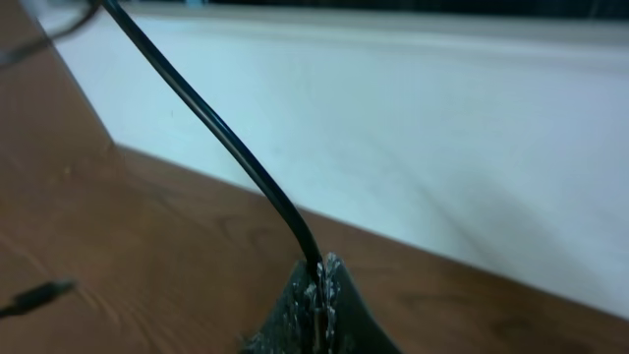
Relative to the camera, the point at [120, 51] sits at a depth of 671 mm.
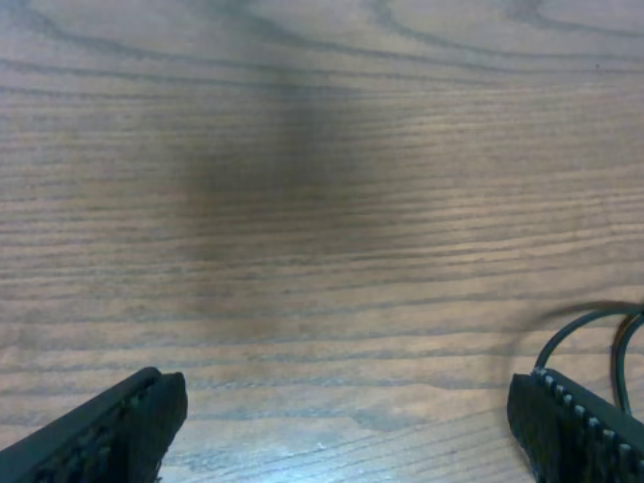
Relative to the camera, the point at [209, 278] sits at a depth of 224 mm.
